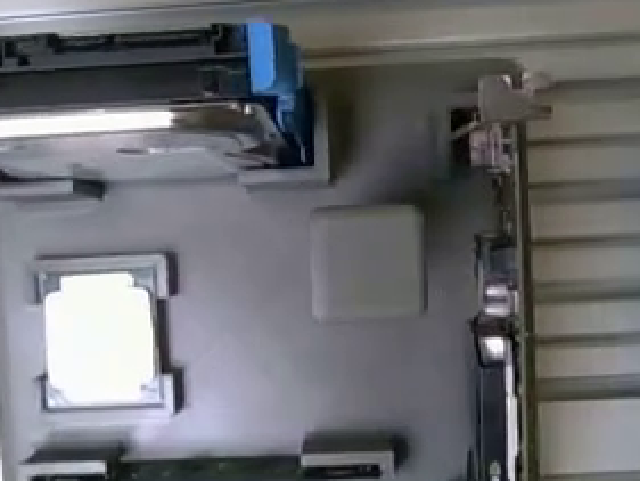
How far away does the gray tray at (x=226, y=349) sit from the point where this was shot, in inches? 14.0
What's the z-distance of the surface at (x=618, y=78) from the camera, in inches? 14.2
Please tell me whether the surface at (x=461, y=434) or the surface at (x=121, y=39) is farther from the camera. surface at (x=461, y=434)
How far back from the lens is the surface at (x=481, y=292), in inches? 11.7
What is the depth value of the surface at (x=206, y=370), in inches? 14.0
